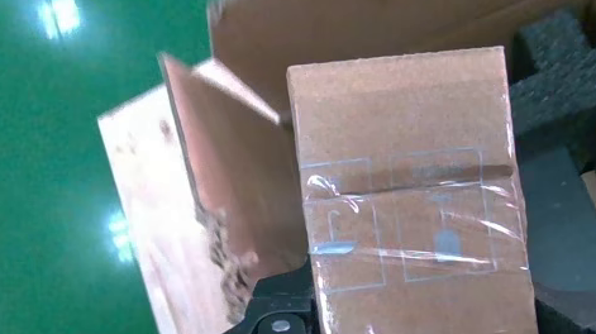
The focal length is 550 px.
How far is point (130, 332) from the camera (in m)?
0.508
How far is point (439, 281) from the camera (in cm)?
13.1
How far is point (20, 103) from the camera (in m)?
0.548
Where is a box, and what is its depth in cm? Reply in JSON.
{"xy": [404, 141], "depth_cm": 13.2}
